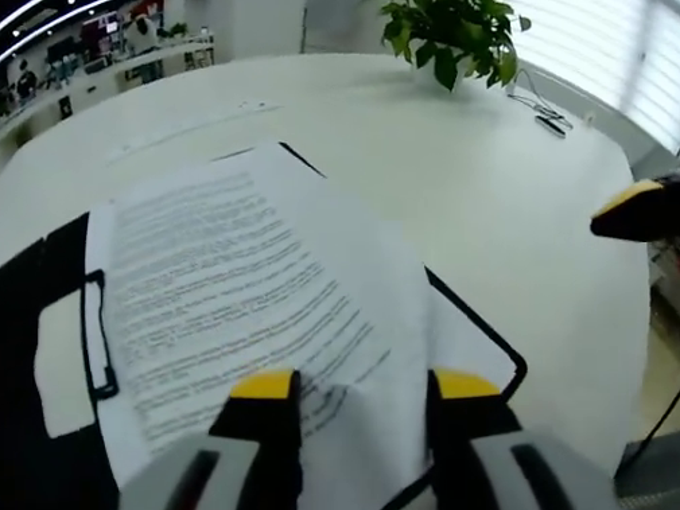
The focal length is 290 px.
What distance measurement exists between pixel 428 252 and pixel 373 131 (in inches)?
8.72

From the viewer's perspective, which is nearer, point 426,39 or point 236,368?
point 236,368

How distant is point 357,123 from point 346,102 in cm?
10.0

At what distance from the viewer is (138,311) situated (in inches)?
5.47

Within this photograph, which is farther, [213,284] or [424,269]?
[424,269]

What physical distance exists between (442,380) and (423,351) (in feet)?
0.14

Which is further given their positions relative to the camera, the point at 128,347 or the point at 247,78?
the point at 247,78

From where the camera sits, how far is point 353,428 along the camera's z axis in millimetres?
109

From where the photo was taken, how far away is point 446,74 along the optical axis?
1.639 feet

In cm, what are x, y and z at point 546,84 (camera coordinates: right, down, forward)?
(144.2, -121.3, 134.0)

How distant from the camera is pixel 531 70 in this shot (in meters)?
1.37

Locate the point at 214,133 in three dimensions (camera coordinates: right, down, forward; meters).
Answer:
(-0.169, -0.157, 0.325)

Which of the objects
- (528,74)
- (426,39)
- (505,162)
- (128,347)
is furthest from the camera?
(528,74)

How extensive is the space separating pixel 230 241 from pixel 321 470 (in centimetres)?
14.9

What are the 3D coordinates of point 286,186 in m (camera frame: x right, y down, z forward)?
(-0.046, -0.058, 0.233)

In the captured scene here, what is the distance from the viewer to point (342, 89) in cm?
50.1

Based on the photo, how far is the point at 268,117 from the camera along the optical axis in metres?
0.36

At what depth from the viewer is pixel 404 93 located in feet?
1.75

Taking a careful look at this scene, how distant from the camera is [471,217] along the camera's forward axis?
9.38 inches

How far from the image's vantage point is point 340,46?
97.17 inches

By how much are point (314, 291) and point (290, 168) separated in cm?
14.0

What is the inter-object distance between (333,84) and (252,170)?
41.1 cm

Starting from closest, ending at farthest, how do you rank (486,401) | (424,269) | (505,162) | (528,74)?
(486,401), (424,269), (505,162), (528,74)
